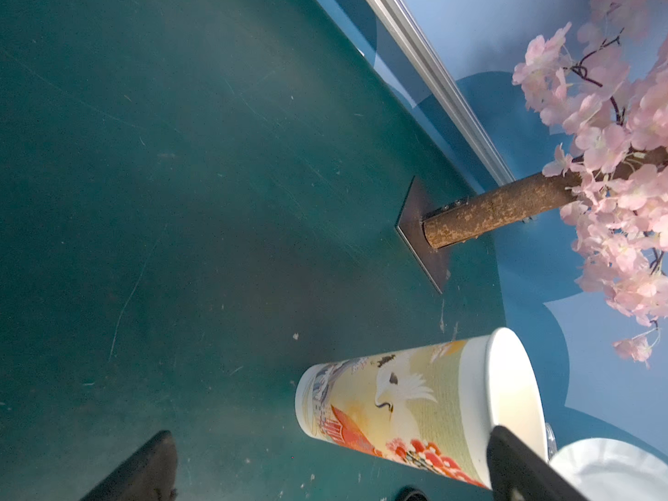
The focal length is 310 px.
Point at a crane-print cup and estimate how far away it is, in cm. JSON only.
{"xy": [416, 405], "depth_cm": 18.1}
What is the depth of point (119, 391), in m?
0.182
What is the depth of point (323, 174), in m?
0.356
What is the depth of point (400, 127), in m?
0.523
